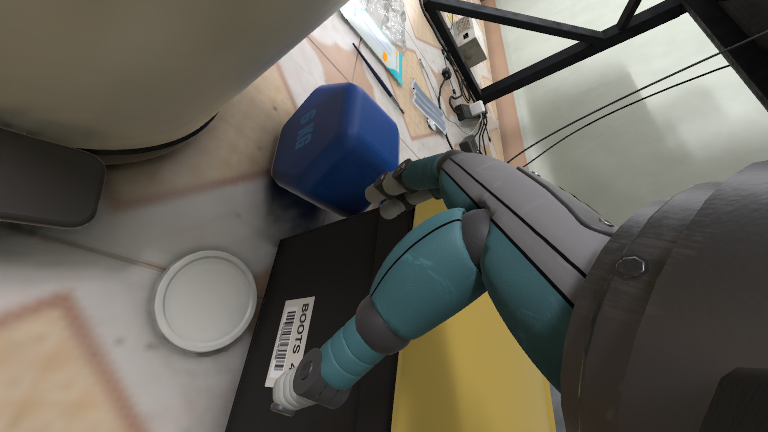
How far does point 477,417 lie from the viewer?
206mm

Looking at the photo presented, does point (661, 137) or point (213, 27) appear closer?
point (213, 27)

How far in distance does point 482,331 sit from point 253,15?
0.836 feet

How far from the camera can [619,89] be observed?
1355mm

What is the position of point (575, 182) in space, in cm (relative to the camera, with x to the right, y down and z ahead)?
(79.9, -14.0, 128.2)

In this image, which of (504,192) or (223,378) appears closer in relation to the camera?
(504,192)

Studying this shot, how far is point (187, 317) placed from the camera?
24.7 centimetres

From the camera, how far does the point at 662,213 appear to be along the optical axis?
0.044 meters

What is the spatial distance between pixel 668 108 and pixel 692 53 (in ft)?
0.903

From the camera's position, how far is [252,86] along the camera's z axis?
14.46 inches

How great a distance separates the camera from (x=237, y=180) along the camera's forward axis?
1.052 feet

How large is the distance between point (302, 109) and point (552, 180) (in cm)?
129.7

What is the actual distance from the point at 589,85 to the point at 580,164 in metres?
0.448

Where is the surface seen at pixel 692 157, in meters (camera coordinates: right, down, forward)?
(1.081, -0.205, 1.076)

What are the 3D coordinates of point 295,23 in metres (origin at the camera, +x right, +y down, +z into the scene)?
(-0.045, -0.098, 0.157)

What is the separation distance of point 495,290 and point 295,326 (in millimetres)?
232

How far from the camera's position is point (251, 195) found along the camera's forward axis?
0.330m

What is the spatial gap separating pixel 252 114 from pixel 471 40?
1202 mm

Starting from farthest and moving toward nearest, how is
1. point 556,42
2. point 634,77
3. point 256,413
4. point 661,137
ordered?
point 556,42 → point 634,77 → point 661,137 → point 256,413

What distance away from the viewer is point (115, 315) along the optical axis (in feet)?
0.714

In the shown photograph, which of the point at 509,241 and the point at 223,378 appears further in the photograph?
the point at 223,378

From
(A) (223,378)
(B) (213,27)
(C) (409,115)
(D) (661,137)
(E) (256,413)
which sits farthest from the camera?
(D) (661,137)

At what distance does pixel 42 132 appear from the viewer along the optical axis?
0.180 m
